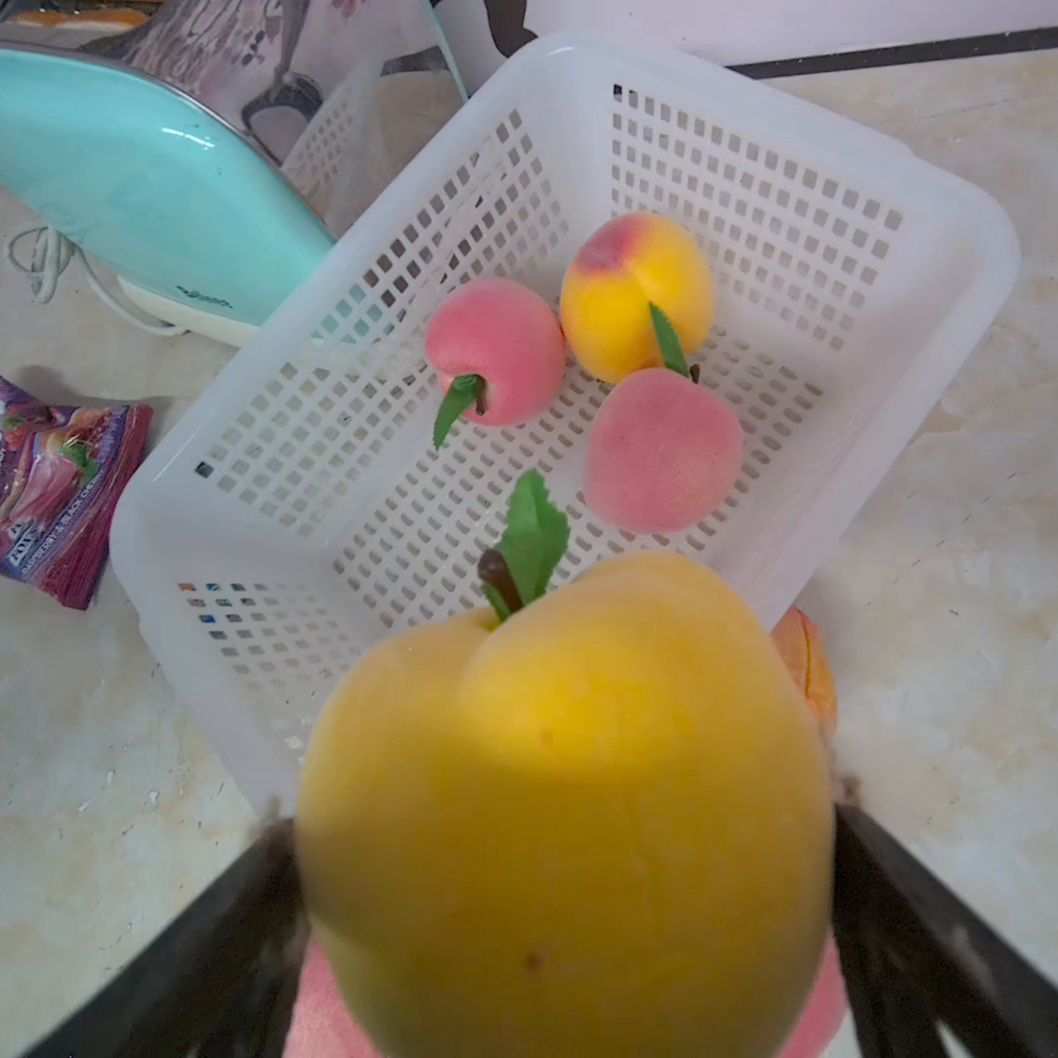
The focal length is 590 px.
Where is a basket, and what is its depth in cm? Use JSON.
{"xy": [300, 538], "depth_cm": 35.3}
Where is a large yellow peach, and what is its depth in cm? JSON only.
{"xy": [641, 266], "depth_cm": 29.3}
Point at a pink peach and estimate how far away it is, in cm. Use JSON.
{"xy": [665, 446], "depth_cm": 26.7}
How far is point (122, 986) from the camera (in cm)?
6.8
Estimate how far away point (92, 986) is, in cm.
32.3
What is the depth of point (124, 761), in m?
0.36
